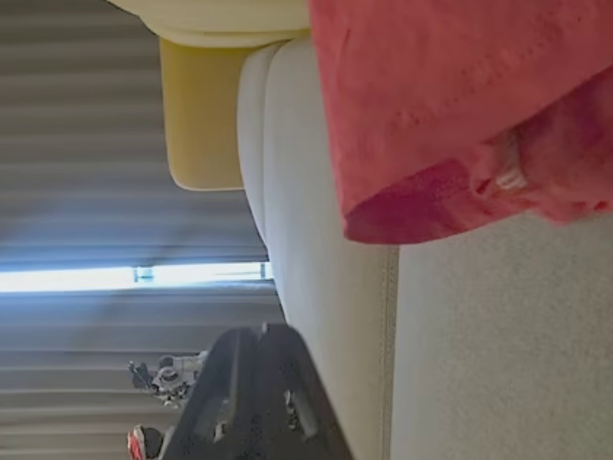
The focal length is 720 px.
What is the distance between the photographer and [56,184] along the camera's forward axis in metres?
3.83

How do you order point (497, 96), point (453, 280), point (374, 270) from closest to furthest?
point (497, 96), point (453, 280), point (374, 270)

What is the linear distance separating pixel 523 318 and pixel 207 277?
3.85 meters

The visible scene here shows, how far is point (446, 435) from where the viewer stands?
0.34 meters

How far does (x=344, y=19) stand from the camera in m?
0.20

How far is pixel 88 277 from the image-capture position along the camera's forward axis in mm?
3957

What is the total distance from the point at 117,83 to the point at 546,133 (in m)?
3.82

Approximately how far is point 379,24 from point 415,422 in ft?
0.90

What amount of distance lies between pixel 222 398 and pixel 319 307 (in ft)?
2.57

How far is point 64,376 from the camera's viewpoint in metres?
4.05

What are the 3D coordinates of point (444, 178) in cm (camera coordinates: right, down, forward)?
(3.8, -1.4, 20.5)

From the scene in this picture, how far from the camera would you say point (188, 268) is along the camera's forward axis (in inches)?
158.58

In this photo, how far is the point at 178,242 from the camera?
13.097 feet

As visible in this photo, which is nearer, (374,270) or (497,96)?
(497,96)

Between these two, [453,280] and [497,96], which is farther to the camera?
[453,280]

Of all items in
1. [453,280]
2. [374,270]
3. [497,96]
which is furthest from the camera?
[374,270]

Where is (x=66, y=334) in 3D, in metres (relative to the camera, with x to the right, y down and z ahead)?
(-1.381, 0.597, 4.000)

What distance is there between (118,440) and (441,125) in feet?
14.25

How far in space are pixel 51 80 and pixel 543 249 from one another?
3.83 metres

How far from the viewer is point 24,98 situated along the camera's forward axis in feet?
12.21

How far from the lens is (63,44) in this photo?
12.114 feet

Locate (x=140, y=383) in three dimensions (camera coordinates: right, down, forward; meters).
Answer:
(-0.907, 0.839, 3.810)
